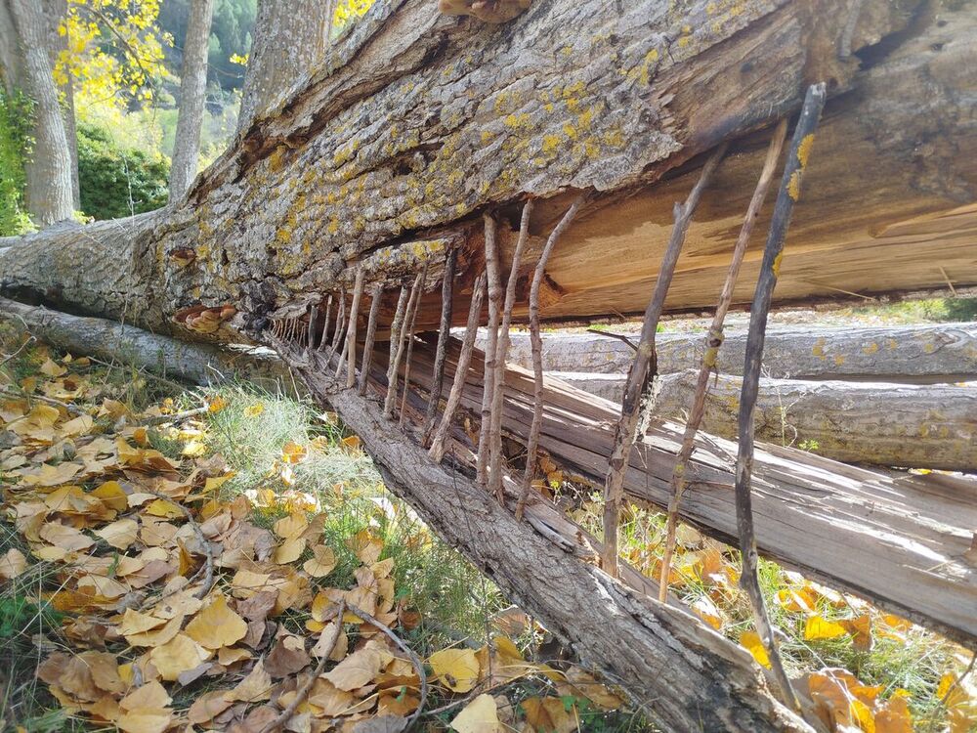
Q: Along whichever side is longest, how long is the wooden stick seen at (750, 376)?
A. 0.632 m
B. 0.302 m
A: A
Q: Planning a pinch grasp on the brown dry leaf seen at (217, 625): how wide is it?
A. 0.041 m
B. 0.026 m
C. 0.067 m
A: C
Q: Distance from the brown dry leaf seen at (217, 625) to the wooden stick seen at (750, 376)?
A. 0.794 m
B. 0.398 m
A: A
